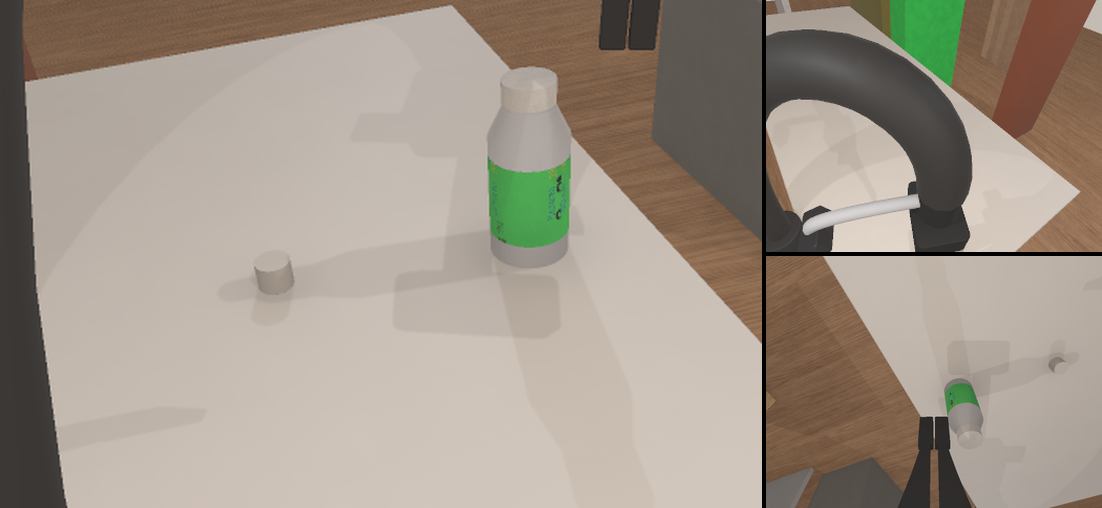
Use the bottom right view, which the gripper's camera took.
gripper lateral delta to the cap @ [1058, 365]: Right 0.182 m.
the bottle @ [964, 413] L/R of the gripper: Right.
